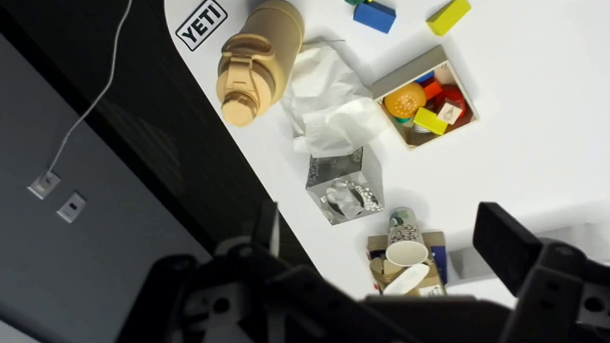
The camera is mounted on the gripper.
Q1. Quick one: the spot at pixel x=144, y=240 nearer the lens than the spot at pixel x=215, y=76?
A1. No

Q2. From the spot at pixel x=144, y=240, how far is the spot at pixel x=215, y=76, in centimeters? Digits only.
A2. 120.1

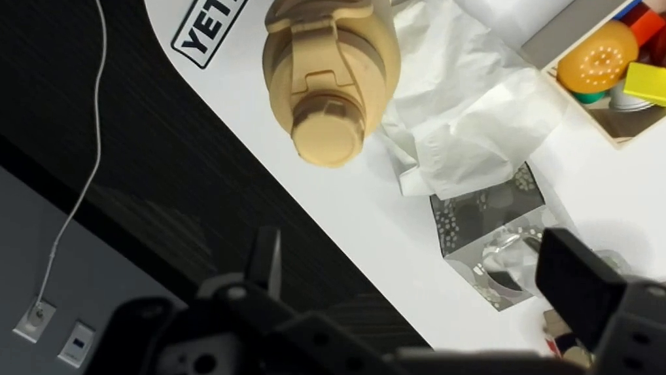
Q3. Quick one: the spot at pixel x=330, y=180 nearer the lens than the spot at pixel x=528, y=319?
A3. Yes

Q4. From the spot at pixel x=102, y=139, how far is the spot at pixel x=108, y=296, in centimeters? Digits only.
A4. 49.4

